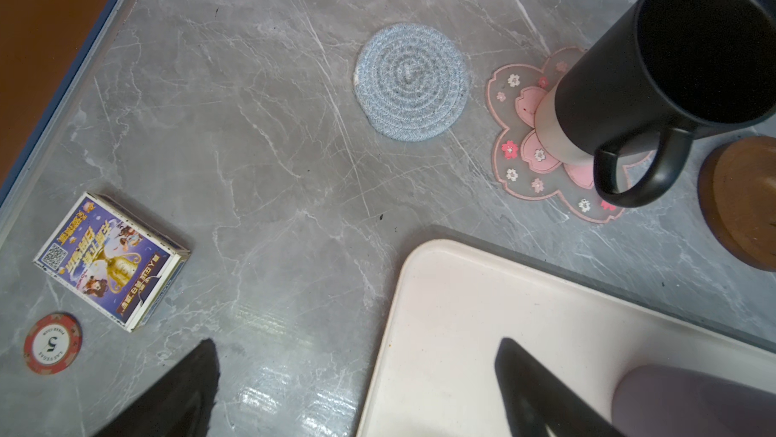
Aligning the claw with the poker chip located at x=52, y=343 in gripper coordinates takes 9.0 inches to the left and 4.1 inches down.
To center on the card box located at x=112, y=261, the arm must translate left.
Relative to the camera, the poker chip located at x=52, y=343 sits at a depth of 8.5 inches.
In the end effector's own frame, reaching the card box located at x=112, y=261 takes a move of 7.0 inches to the left, 1.9 inches down and 4.3 inches forward.
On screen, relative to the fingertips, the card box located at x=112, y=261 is higher.
